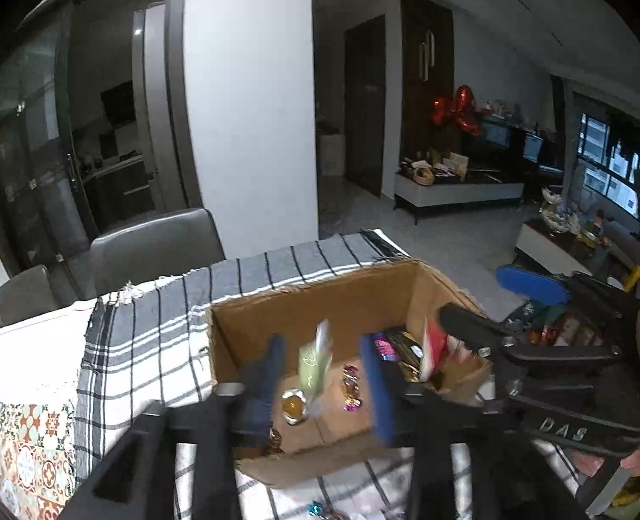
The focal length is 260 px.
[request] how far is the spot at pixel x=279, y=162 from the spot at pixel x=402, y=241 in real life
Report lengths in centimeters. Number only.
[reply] 123.5
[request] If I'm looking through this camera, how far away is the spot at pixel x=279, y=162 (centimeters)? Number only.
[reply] 123.0
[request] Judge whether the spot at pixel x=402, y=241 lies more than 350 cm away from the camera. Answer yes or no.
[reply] No
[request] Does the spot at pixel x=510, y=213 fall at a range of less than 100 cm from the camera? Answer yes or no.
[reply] No
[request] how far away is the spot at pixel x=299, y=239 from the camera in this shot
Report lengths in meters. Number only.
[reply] 1.515
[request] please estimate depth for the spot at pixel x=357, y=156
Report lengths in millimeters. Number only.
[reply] 3059
